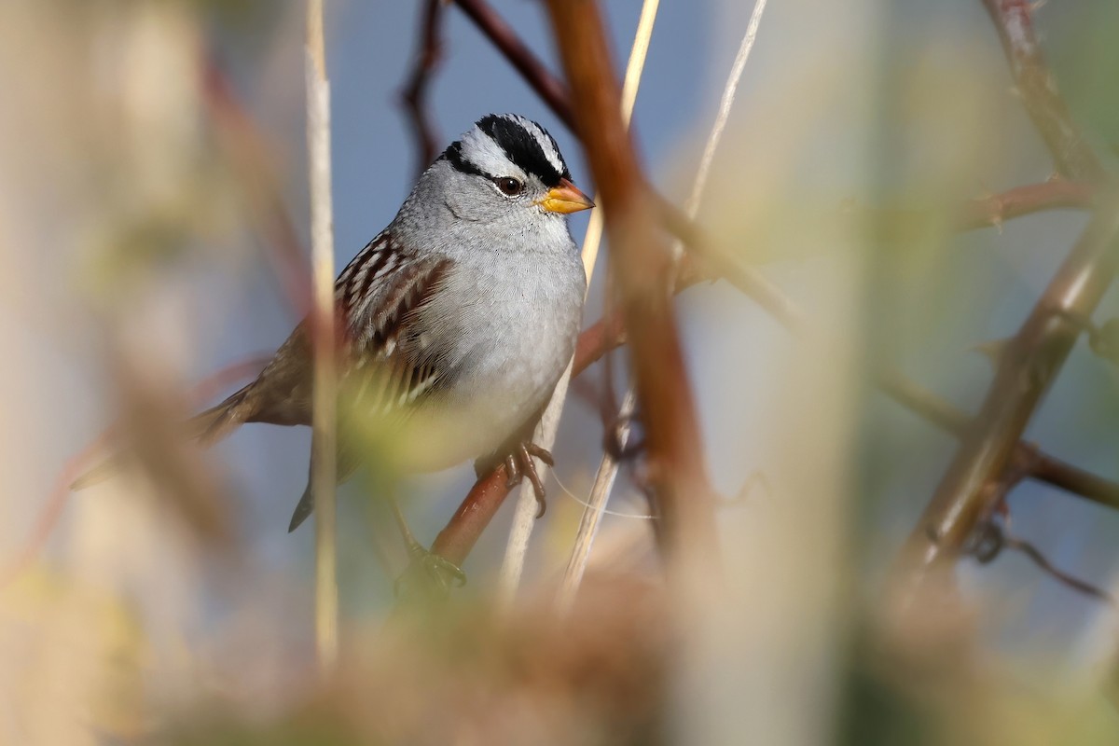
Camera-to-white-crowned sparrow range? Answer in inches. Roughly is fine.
16 in
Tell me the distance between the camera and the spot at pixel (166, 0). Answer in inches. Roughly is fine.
7 in
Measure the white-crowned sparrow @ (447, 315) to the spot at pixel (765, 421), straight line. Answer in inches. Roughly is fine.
10 in
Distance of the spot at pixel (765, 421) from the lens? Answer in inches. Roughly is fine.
6 in
